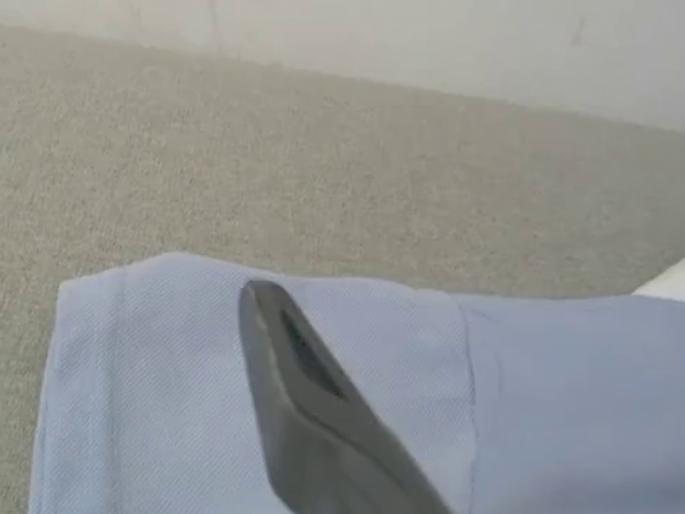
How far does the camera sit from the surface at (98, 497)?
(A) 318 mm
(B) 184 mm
B
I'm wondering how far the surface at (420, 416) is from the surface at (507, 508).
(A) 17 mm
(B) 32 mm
B
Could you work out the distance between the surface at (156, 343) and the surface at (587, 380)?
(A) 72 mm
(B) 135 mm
B
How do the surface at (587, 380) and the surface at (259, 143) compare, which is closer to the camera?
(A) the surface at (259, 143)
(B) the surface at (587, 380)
B
